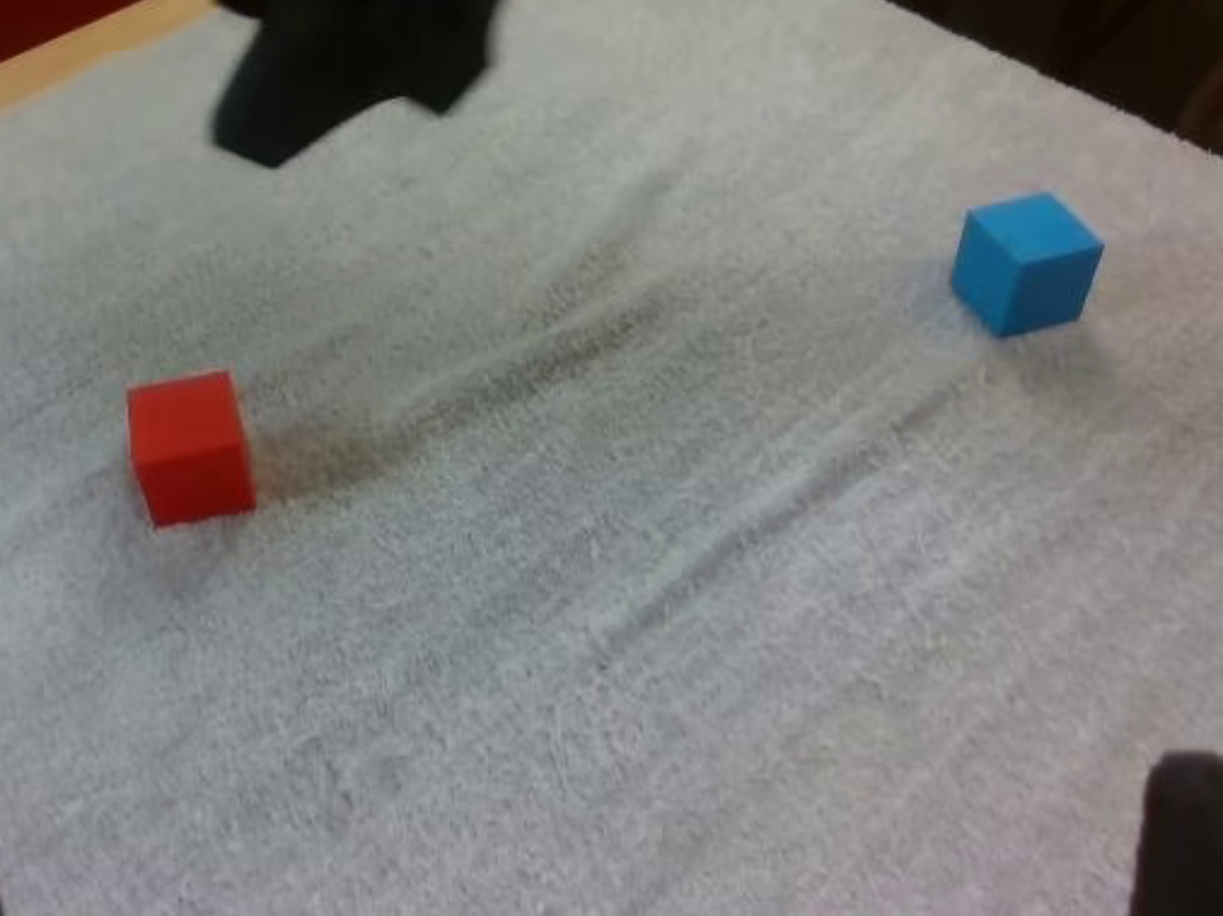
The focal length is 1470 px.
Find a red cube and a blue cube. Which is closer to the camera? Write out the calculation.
Red cube: at (189, 448), depth ≈ 51.0 cm
Blue cube: at (1023, 262), depth ≈ 58.2 cm
Compare the depths: 51.0 < 58.2
Answer: red cube
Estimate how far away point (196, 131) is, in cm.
73.4
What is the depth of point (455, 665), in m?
0.501
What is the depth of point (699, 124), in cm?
72.1
